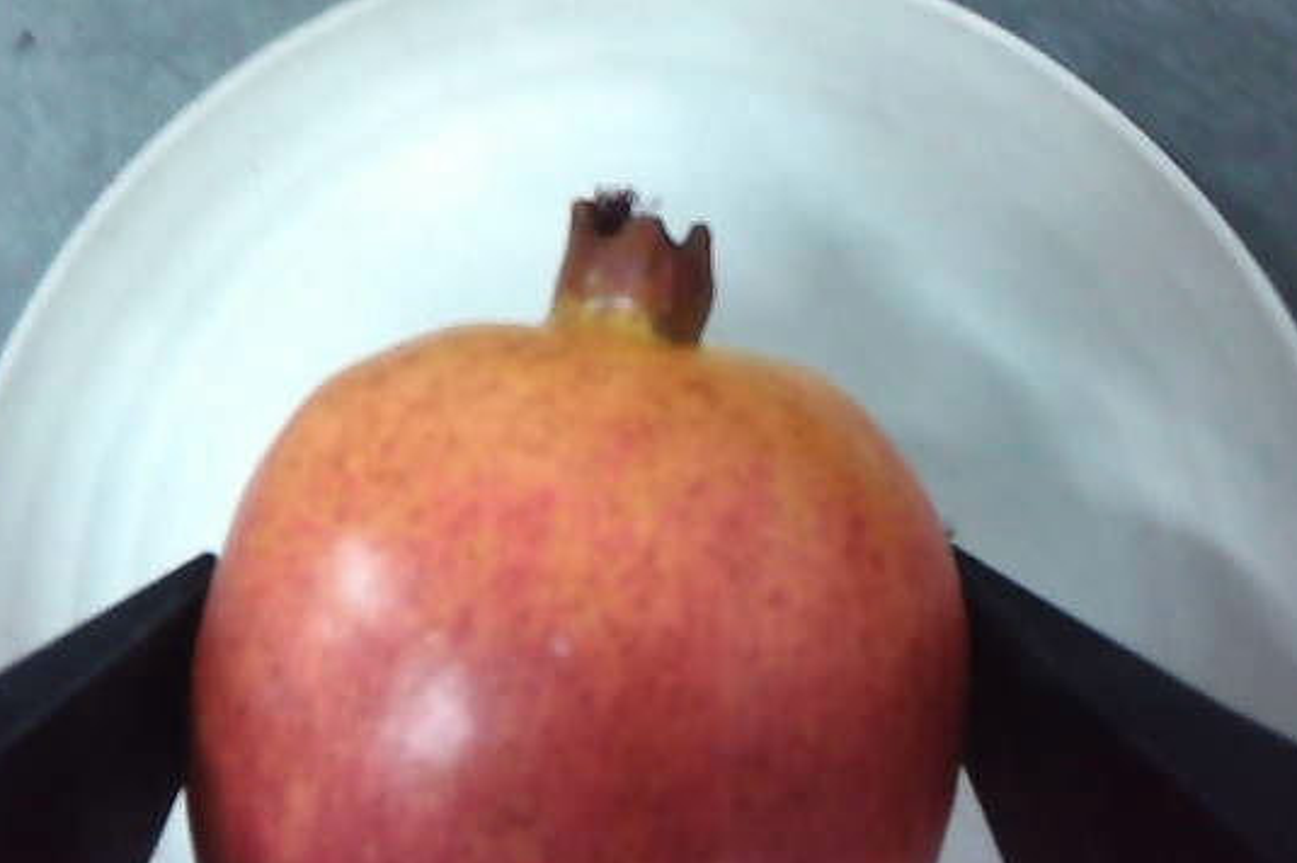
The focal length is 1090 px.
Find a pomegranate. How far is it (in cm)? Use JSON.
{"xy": [585, 612], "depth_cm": 8.2}
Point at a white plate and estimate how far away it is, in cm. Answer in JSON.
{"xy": [951, 231], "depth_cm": 17.3}
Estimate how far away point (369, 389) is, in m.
0.100
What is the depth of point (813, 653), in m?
0.085
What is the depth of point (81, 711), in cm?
9.2
